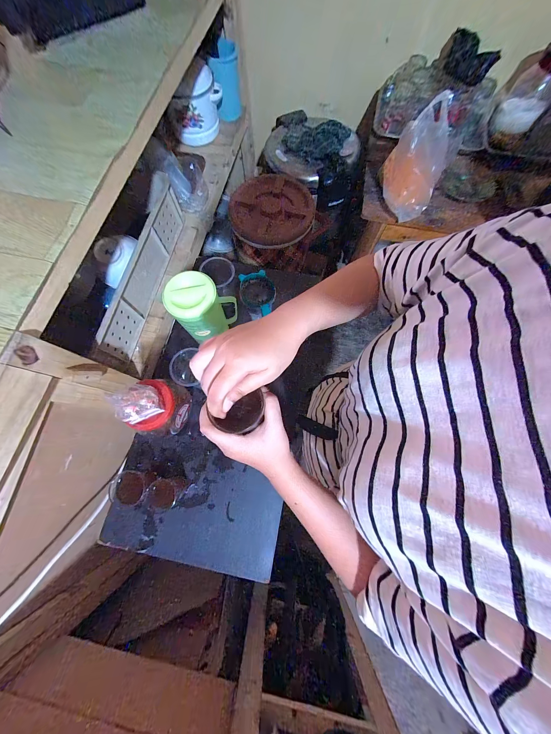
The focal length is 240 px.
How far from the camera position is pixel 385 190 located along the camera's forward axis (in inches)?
29.97

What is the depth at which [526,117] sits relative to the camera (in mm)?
793

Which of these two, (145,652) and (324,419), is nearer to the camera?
(324,419)

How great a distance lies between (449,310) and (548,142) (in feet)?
3.696

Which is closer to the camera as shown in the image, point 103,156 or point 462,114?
point 103,156

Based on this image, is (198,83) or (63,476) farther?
(198,83)

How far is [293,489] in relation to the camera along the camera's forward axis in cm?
31.2

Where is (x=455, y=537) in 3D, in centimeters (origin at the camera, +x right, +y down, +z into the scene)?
(12.8, 12.1, 17.0)

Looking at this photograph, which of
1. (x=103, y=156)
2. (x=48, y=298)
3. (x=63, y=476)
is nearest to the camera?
(x=48, y=298)

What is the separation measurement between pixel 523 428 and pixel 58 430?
72.7 centimetres

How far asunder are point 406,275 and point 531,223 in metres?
0.112

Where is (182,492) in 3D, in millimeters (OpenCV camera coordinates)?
(-220, 299, 571)

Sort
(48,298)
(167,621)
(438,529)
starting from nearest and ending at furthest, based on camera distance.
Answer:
(438,529), (48,298), (167,621)

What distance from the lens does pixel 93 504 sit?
1.969ft

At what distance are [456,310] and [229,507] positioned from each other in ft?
1.920

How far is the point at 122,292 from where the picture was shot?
604 mm

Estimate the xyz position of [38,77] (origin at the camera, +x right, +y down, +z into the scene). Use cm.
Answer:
(-53.1, -65.0, 53.8)

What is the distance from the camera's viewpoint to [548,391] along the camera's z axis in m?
0.154

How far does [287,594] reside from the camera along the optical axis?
76.0cm

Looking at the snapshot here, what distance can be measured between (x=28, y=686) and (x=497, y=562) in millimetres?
806

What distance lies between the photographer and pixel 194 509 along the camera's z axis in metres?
0.561

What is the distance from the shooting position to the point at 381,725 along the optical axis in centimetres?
48.0

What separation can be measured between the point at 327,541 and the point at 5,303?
58.7 cm
